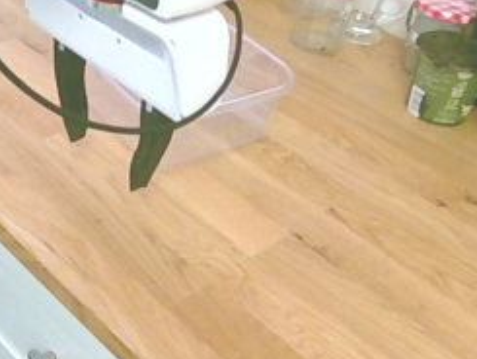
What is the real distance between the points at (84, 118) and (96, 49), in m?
0.10
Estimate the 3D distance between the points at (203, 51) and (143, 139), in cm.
10.5
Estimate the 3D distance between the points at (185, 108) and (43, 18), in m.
0.17
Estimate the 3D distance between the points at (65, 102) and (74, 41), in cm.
7.1
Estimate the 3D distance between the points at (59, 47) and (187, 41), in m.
0.17
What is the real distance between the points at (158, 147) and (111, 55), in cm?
8.3
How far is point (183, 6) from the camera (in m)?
0.49
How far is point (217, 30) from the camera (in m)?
0.52
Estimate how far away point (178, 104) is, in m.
0.53
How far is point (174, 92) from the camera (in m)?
0.53
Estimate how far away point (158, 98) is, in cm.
54.4
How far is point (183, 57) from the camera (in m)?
0.50
